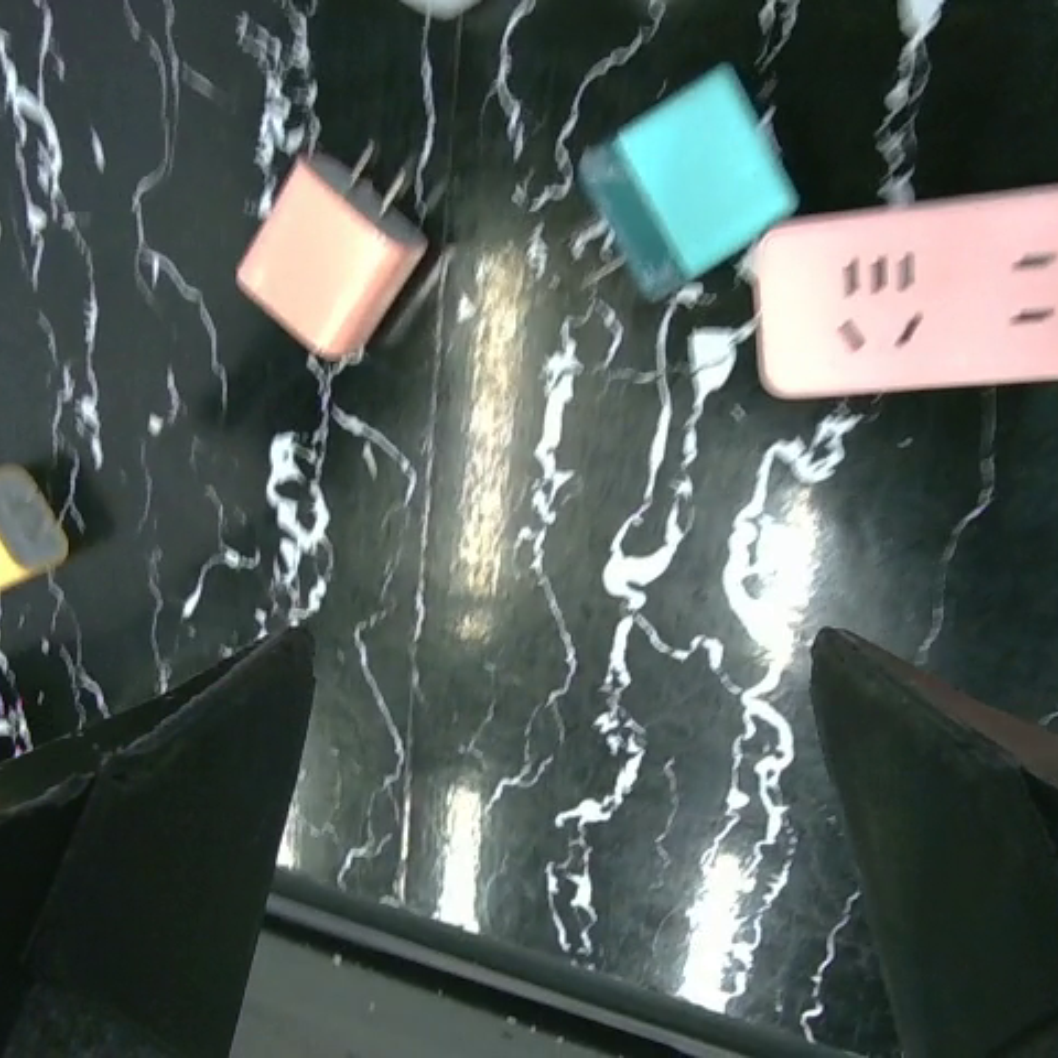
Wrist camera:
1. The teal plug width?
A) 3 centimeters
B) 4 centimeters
B
